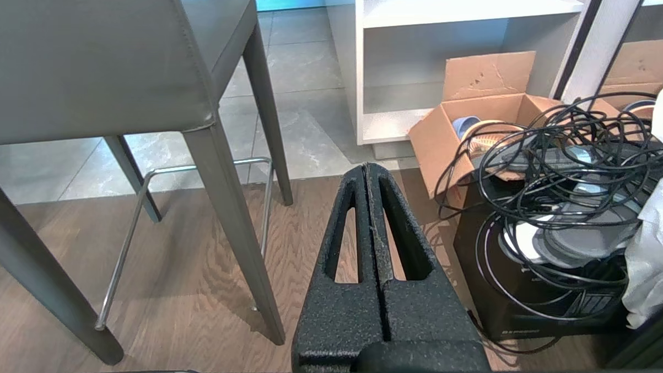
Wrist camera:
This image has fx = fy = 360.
Question: Depth-wise, which is further back, the surface at (414, 186) or the grey stool at (93, 60)? Reply in plain English.
Answer: For the surface at (414, 186) versus the grey stool at (93, 60), the deeper object is the surface at (414, 186).

Question: Is the surface at (558, 260) nearer the camera than the surface at (144, 53), or is it the reverse? Reply in plain English.
Answer: Weighing the surface at (558, 260) against the surface at (144, 53) for camera distance, the nearer is the surface at (144, 53).

Question: Is the surface at (549, 96) further back in the scene than the surface at (259, 65)?
Answer: Yep.

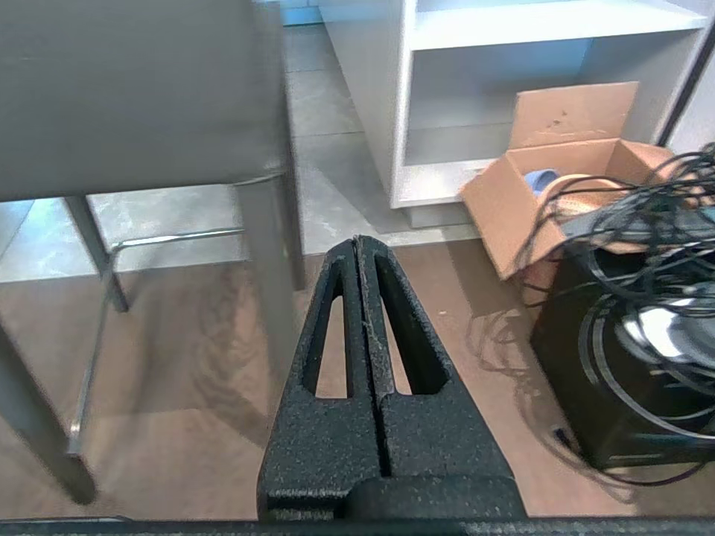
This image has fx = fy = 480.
Question: Depth-wise, which is further back, the grey stool at (56, 97) or the surface at (412, 135)? Reply in plain English.
Answer: For the grey stool at (56, 97) versus the surface at (412, 135), the deeper object is the surface at (412, 135).

Question: Is the surface at (195, 80) nearer the camera than the surface at (487, 174), or is it the reverse? Reply in plain English.
Answer: Weighing the surface at (195, 80) against the surface at (487, 174) for camera distance, the nearer is the surface at (195, 80).

Question: Is the surface at (187, 499) further back in the scene than the surface at (552, 236)?
Answer: Nope.

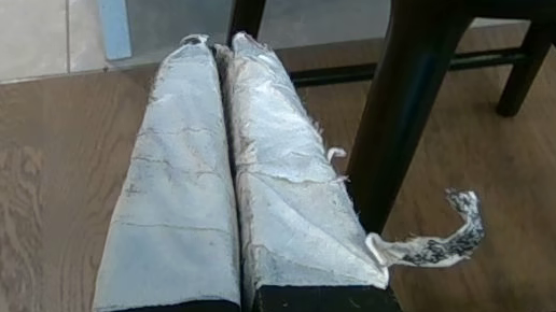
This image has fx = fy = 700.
Question: Depth-wise, which is further back, the surface at (495, 181) or the surface at (364, 24)? Reply in plain English.
Answer: For the surface at (495, 181) versus the surface at (364, 24), the deeper object is the surface at (364, 24).

Question: Is the surface at (2, 169) nearer the camera than the surface at (315, 31), or is it the reverse? Reply in plain English.
Answer: Weighing the surface at (2, 169) against the surface at (315, 31) for camera distance, the nearer is the surface at (2, 169).

